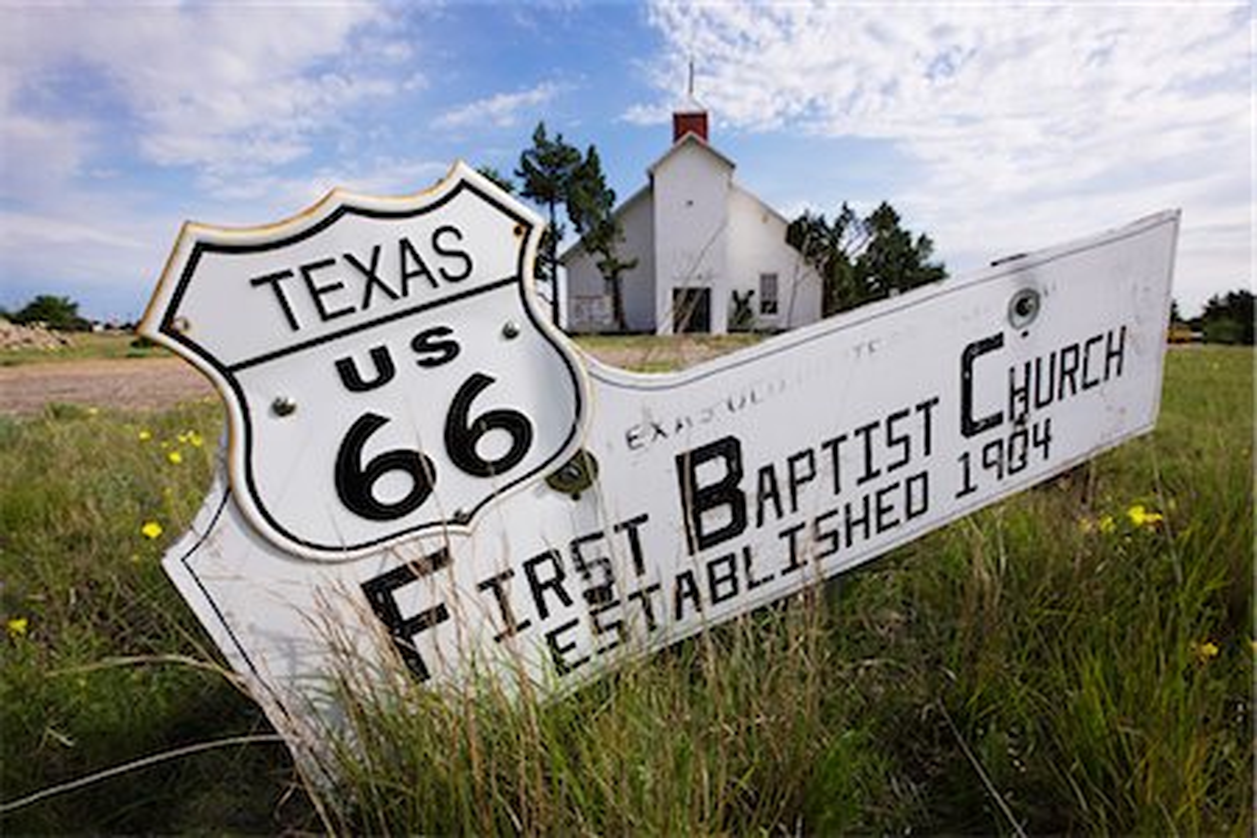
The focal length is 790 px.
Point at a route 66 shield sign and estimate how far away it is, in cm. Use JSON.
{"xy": [375, 361], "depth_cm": 73.2}
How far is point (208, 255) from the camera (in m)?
0.66
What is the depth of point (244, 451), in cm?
69.2
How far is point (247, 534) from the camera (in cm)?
71.0
